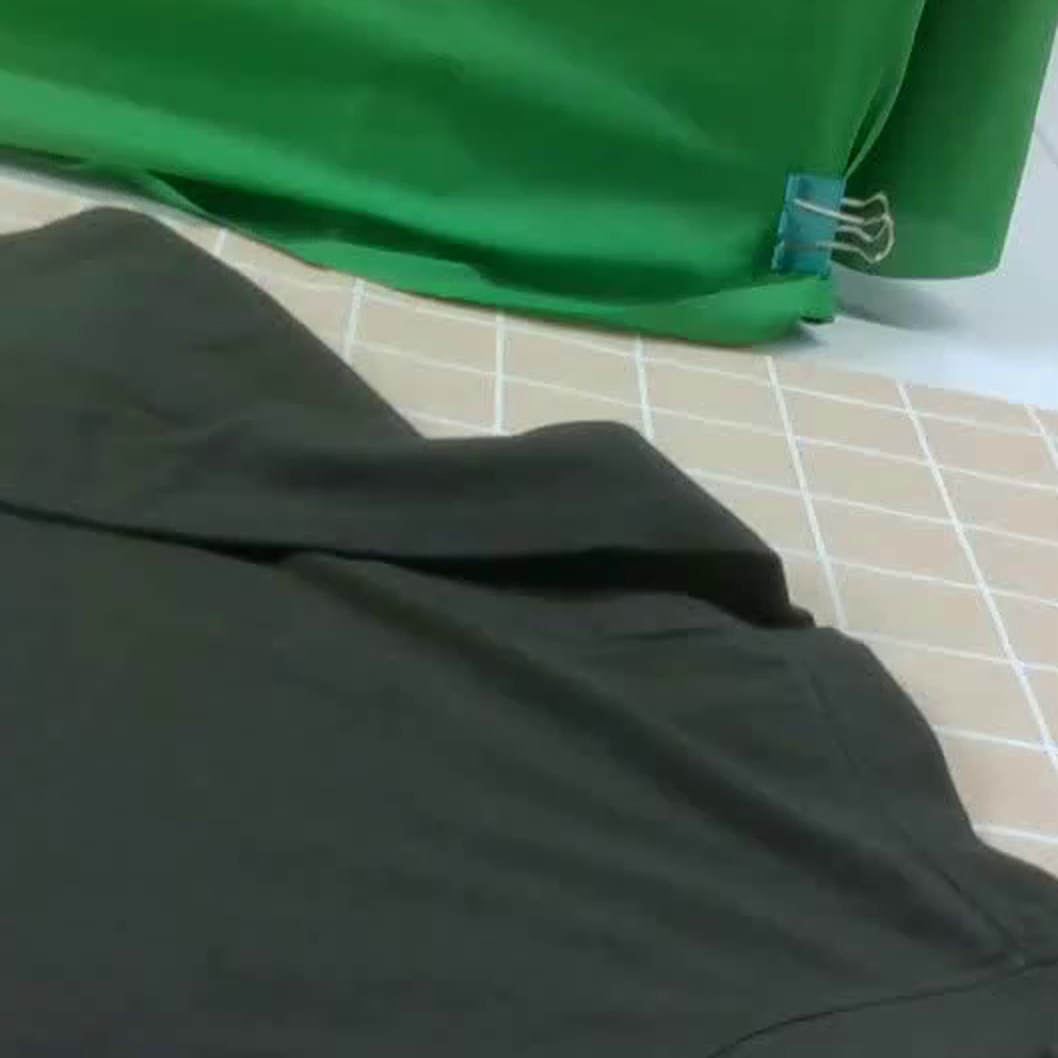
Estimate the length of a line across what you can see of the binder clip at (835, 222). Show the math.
True size ≈ 3.4 cm
Opposite edges: (828, 276), (842, 181)
Size in the image = sqrt((842 - 828)^2 + (276 - 181)^2) = 96 px
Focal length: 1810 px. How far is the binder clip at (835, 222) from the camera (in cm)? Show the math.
Depth = focal length * true size / size in the image = 1810 * 3.4 / 96 = 64.1 cm
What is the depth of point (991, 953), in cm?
38.3
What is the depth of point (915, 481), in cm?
58.3
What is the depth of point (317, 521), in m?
0.470
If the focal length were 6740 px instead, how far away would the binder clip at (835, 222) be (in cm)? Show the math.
Depth = focal length * true size / size in the image = 6740 * 3.4 / 96 = 238.7 cm
